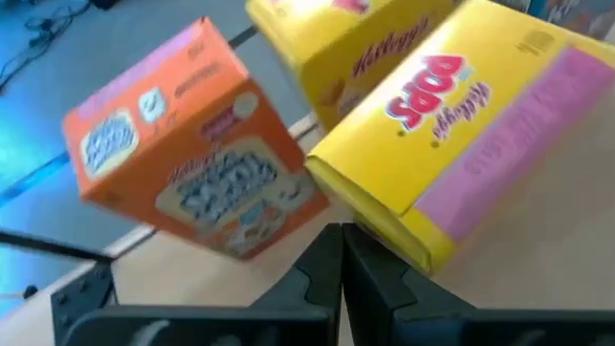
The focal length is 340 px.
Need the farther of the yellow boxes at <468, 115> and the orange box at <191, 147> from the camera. orange box
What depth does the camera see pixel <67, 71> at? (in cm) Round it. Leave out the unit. 200
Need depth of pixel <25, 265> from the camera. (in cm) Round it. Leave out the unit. 152
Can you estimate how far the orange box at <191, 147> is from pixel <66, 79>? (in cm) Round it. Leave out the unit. 235
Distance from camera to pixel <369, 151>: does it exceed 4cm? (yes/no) Yes.
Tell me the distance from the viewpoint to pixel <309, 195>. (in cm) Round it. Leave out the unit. 19
